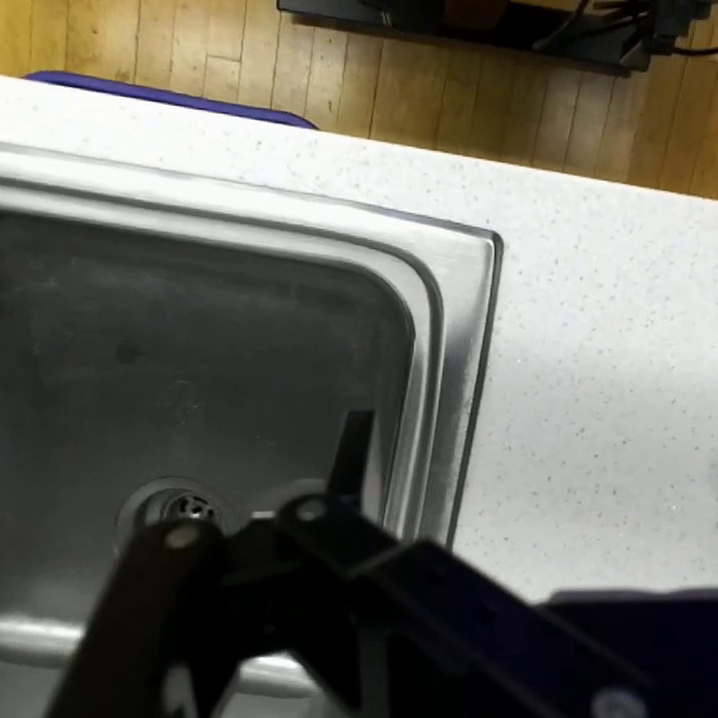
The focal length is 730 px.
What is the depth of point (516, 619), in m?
0.09
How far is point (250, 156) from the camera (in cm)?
45.8
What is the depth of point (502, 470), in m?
0.52
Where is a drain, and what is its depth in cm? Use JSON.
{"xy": [172, 500], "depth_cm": 63.7}
